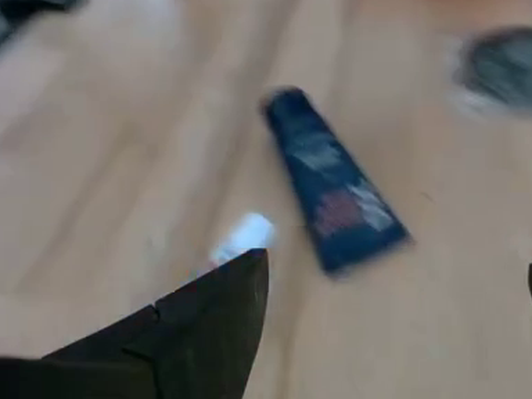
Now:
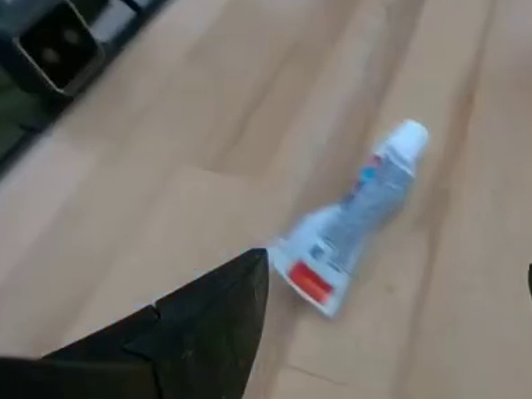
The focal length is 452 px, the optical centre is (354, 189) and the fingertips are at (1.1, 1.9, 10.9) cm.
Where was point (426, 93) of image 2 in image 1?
[274, 173]
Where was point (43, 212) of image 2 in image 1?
out of view
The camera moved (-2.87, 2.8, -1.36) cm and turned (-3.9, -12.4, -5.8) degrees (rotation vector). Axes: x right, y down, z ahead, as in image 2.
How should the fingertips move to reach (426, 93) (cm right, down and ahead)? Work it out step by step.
Match in image 1: (274, 173)
Lens distortion: small
Corrected for the turn = (274, 173) rotated by (3.9, 12.4, 5.8) degrees = (376, 139)
Shift in x = 376 - 426 = -50 px
Pixels from centre = 376 - 354 = 22 px
Depth = (focal length * move right - pixels from centre * move ahead) / shift = (452 * (-2.87) - 22 * (-1.36)) / (-50) = (-1297.24 - (-29.92)) / (-50) = -1267.32 / (-50) = 25.3 cm
Right of the camera = (x - centre x) * depth / focal length = (426 - 354) * 25.3 / 452 = 4.0 cm
Down from the camera = (y - centre y) * depth / focal length = (93 - 189) * 25.3 / 452 = -5.4 cm
Offset = (right, down, depth) - fingertips = (4.0, -5.4, 25.3) - (1.1, 1.9, 10.9) = (2.9, -7.3, 14.4) cm
Is that point where the fingertips would close? no
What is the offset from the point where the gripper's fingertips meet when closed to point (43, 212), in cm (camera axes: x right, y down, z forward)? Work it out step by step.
Match in image 1: out of view, so can't triangulate
Estimated depth: about 22.7 cm
Right of the camera: about -15.8 cm
Down from the camera: about 1.2 cm
Offset = (right, down, depth) - fingertips = (-15.8, 1.2, 22.7) - (1.1, 1.9, 10.9) = (-16.9, -0.7, 11.8) cm
Is that point where the fingertips would close? no
